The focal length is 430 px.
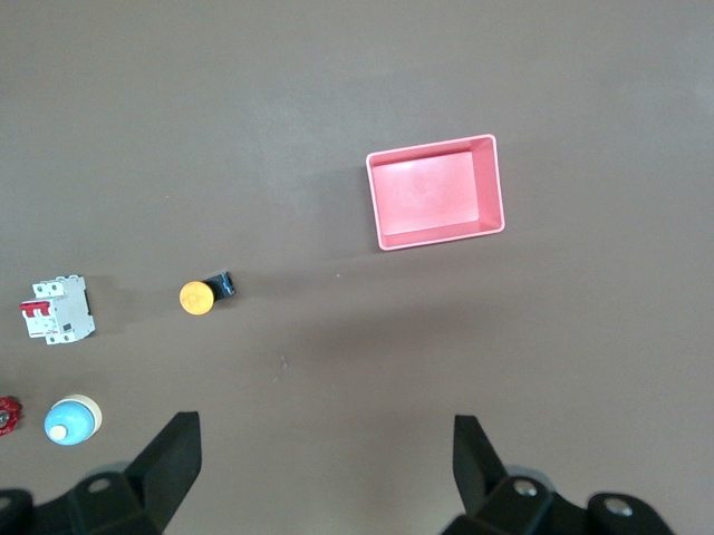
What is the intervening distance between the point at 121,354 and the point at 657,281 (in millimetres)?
726

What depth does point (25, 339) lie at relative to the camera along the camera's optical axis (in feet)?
1.87

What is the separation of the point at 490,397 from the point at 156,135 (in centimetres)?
55.5

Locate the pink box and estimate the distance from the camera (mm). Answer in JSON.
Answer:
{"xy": [436, 192], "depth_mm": 548}

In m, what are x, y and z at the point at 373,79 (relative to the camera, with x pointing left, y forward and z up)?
(-0.016, 0.523, 0.231)

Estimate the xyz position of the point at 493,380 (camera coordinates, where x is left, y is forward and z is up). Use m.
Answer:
(-0.184, 0.592, -0.153)

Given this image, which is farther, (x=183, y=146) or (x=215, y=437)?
(x=215, y=437)

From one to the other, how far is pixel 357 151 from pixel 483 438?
0.46 m

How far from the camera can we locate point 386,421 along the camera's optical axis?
599 mm

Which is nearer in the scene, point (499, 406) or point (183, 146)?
point (183, 146)

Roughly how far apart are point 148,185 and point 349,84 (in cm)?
28.0

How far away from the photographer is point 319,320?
1.880 feet

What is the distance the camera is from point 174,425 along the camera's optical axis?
137 millimetres

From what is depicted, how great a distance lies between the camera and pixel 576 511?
10.4 centimetres

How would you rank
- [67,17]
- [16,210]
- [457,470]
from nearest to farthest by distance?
[457,470] → [67,17] → [16,210]

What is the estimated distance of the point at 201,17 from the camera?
0.51 meters

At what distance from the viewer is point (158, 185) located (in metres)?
0.54

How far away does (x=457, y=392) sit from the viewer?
594 mm
